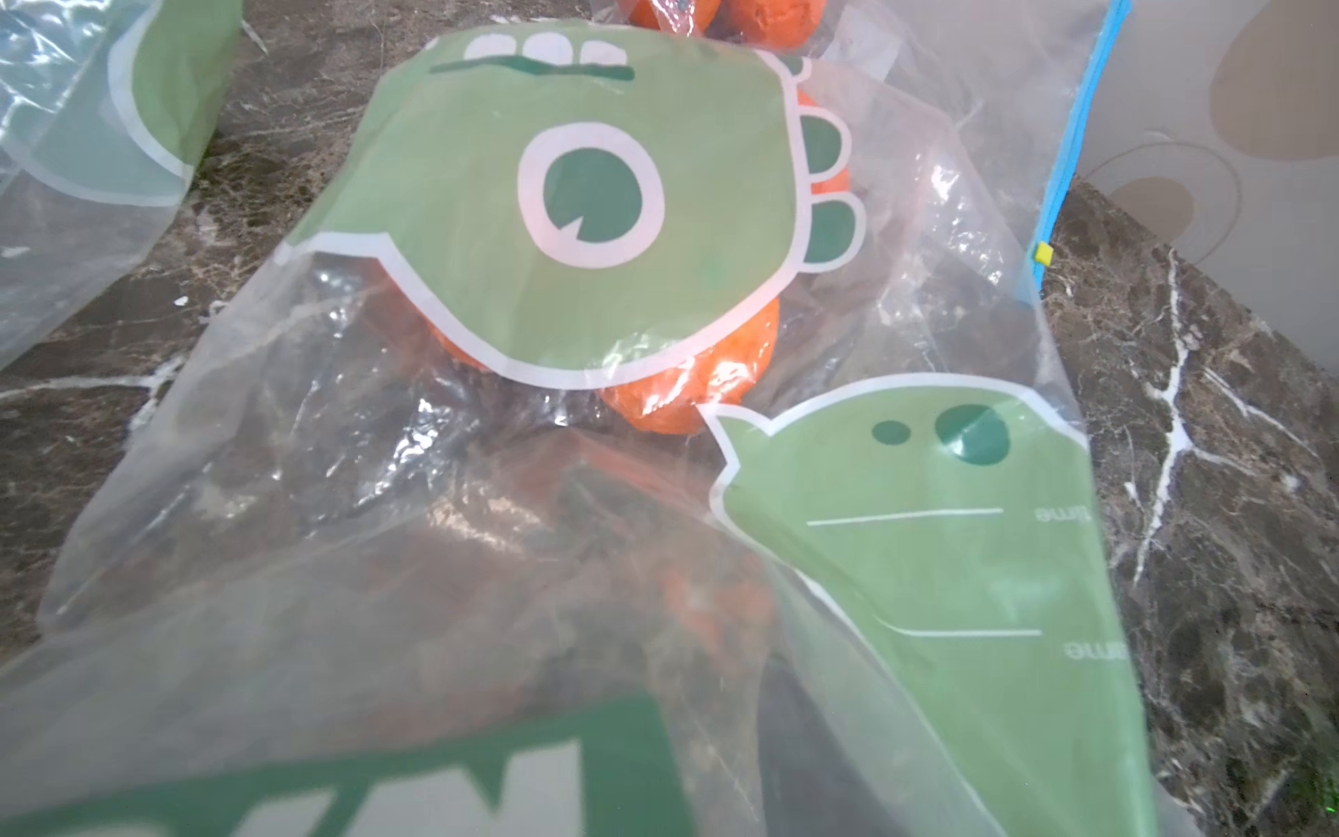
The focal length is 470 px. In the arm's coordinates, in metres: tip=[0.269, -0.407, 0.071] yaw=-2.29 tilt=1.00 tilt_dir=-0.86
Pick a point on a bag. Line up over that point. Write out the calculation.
Bag: pixel (662, 291)
Where the gripper would land: (622, 687)
Gap right in the picture ≈ -0.001 m
Gap up in the picture ≈ 0.096 m
Picture right, in the arm's axes = (cos(yaw), sin(yaw)) = (cos(-2.29), sin(-2.29)) = (-0.659, -0.752)
Picture up, in the arm's axes = (-sin(yaw), cos(yaw)) = (0.752, -0.659)
Move = gap right × picture right + gap up × picture up = -0.001 × (-0.659, -0.752) + 0.096 × (0.752, -0.659) = (0.073, -0.063) m
New position = tip + move = (0.269, -0.407) + (0.073, -0.063) = (0.342, -0.470) m
Length of the move = √(0.073² + (-0.063)²) = 0.096 m
Lined up before moving (within 0.02 m)? 0.096 ≥ 0.02, so no
